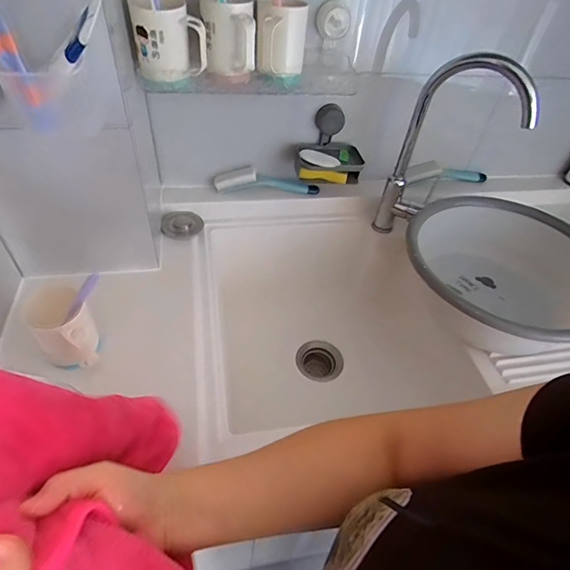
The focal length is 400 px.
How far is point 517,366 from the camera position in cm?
68.7

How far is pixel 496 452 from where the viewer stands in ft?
0.85

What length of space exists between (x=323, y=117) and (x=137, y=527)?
764mm

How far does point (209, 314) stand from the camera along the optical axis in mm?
692

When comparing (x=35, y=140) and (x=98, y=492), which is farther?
(x=35, y=140)

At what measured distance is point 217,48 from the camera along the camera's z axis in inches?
24.40

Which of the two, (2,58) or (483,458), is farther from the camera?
(2,58)

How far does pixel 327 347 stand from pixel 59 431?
710 millimetres

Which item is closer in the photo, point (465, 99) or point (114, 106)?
point (114, 106)

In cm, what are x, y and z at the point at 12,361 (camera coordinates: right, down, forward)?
(-40.1, 11.3, 58.1)

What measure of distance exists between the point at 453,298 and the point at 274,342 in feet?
1.78

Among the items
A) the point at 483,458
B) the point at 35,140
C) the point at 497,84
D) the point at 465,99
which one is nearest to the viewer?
the point at 483,458

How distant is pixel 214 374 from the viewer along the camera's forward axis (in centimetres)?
61.3

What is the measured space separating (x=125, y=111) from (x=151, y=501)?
477 mm

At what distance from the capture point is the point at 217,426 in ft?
1.85

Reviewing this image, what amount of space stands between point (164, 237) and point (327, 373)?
0.48 meters

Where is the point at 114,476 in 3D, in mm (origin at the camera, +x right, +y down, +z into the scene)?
(-129, 144, 297)

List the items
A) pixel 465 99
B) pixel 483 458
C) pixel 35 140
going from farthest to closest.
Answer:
pixel 465 99 → pixel 35 140 → pixel 483 458

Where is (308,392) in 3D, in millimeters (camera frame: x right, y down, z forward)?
(56, 252, 930)

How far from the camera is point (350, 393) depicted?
93.0cm

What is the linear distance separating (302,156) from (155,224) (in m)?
0.34

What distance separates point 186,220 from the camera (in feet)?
2.74

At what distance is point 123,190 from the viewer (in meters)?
0.61
